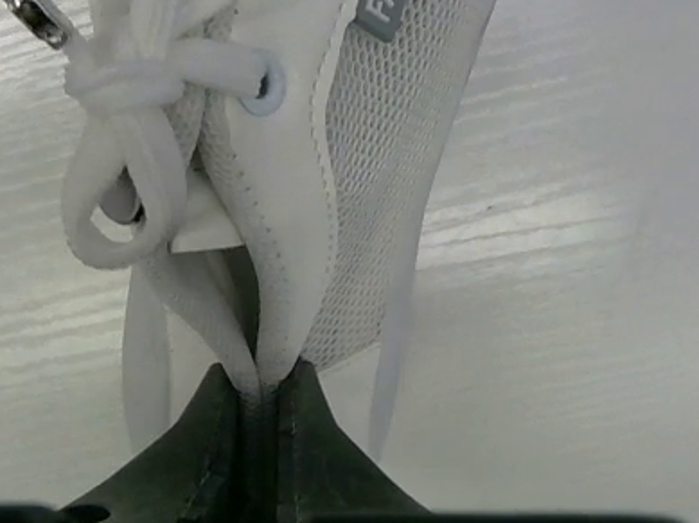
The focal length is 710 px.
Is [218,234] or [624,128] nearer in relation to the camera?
[218,234]

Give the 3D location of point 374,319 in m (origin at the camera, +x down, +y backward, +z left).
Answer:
(0.014, -0.168, -0.006)

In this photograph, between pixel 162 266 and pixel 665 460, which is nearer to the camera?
pixel 162 266

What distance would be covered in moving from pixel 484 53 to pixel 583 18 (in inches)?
1.03

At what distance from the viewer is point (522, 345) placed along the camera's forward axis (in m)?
0.209

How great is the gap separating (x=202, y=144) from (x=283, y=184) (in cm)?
1.6

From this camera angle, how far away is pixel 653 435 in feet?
0.735

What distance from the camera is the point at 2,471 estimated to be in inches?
7.86

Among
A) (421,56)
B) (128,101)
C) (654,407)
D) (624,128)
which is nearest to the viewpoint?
(128,101)

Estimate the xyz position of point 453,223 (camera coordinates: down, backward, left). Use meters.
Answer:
(-0.010, -0.196, -0.028)

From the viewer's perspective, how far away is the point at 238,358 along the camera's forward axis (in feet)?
0.412

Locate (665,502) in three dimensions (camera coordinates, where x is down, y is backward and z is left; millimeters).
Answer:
(77, -232, -101)

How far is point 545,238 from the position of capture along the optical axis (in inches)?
7.90

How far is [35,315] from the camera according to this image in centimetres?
18.8

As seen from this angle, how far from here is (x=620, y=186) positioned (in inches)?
7.83

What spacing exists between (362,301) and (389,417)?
0.065 m

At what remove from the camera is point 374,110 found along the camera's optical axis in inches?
5.20

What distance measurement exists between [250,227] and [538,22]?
106 millimetres

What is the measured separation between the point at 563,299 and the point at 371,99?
10.3 centimetres

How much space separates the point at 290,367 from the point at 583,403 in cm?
11.9

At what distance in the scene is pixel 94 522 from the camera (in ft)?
0.224

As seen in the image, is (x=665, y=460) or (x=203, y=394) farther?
(x=665, y=460)

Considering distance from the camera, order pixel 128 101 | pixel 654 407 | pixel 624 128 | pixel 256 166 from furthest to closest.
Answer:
pixel 654 407
pixel 624 128
pixel 256 166
pixel 128 101
